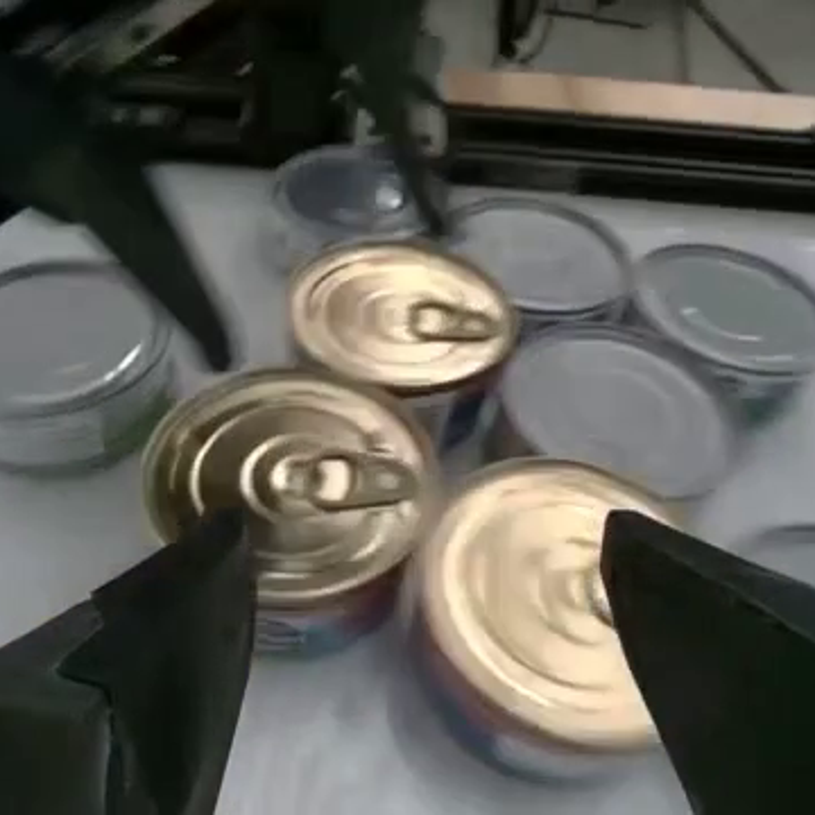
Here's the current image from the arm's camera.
How far must the arm move sideways so the gripper is aligned with the gold lids seen at column 290, row 476 in centimeters?
3 centimeters left.
Would moving the gripper 7 centimeters in its pointing direction leave it still before the gold lids seen at column 290, row 476? (yes/no)
Yes.
